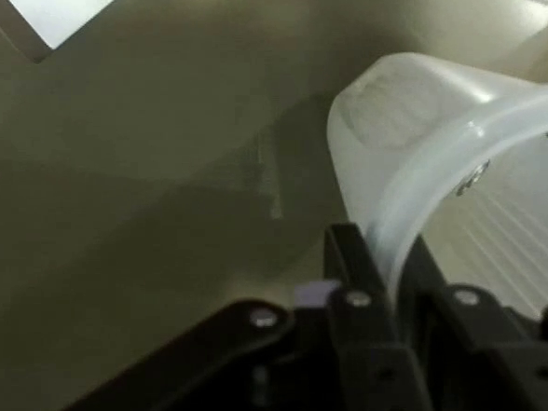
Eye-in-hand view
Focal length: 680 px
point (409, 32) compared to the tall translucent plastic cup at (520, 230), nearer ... tall translucent plastic cup at (520, 230)
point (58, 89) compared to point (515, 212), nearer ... point (515, 212)
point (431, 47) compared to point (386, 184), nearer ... point (386, 184)
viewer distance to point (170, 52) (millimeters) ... 346
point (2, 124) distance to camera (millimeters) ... 358
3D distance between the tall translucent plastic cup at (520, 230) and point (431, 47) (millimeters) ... 144
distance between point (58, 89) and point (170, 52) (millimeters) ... 62
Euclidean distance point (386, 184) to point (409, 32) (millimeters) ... 195
